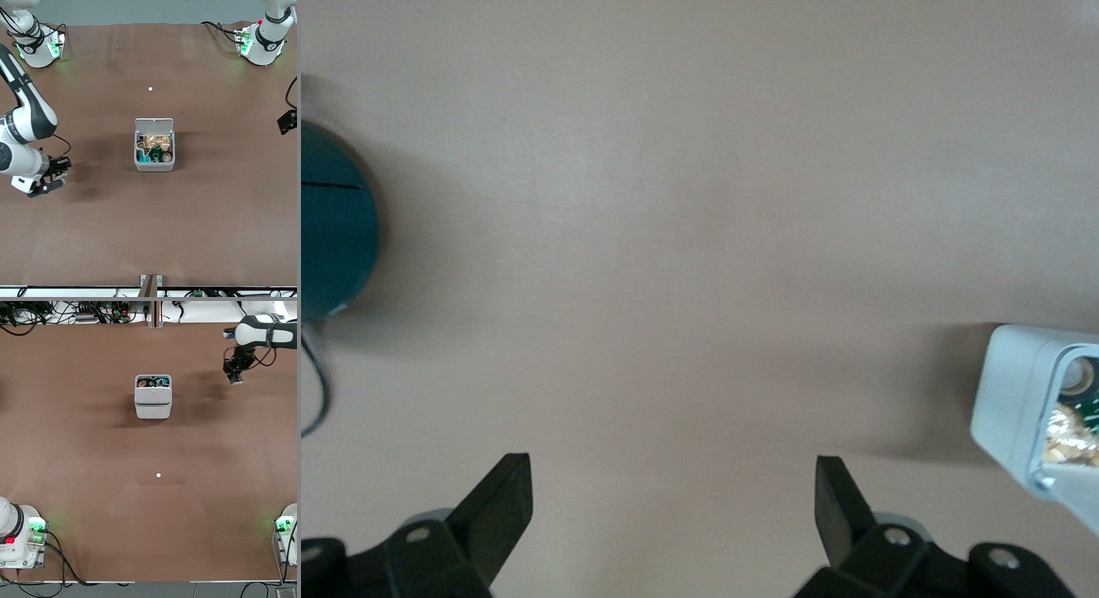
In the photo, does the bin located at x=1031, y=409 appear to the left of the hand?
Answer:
no
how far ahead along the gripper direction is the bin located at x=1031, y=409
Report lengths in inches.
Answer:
11.0 inches
